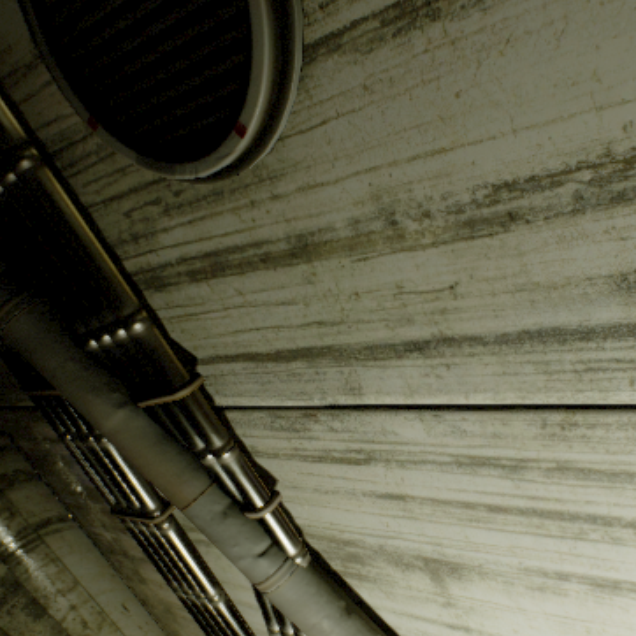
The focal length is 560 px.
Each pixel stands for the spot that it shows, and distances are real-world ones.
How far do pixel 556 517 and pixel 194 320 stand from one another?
1.41 m

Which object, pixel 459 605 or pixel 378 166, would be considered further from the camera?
pixel 459 605

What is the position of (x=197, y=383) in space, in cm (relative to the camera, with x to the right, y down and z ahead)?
(-45, 26, 215)

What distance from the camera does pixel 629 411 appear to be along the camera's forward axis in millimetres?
1346

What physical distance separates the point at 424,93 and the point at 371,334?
673 mm

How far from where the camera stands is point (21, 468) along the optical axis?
3846 mm

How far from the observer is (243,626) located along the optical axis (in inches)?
129

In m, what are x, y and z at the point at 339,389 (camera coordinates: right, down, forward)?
(0.08, 0.25, 1.87)

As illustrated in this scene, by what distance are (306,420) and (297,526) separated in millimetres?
701

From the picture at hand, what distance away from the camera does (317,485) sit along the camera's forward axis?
2.22 metres

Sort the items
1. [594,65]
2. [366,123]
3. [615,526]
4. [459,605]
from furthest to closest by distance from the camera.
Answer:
[459,605]
[615,526]
[366,123]
[594,65]

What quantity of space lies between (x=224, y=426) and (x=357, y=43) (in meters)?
1.56

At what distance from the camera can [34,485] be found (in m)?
3.90

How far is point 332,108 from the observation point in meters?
1.40

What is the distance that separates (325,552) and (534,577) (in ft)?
3.20

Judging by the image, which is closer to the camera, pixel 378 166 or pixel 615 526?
pixel 378 166

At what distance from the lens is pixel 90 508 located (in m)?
3.68

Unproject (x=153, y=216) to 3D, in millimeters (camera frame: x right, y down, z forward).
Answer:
(-524, -312, 1929)

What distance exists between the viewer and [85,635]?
4.27m

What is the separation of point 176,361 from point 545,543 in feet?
4.76

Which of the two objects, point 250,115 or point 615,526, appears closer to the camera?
point 250,115

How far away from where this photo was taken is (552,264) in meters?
1.28

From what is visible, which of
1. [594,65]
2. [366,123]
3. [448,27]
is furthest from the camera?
[366,123]
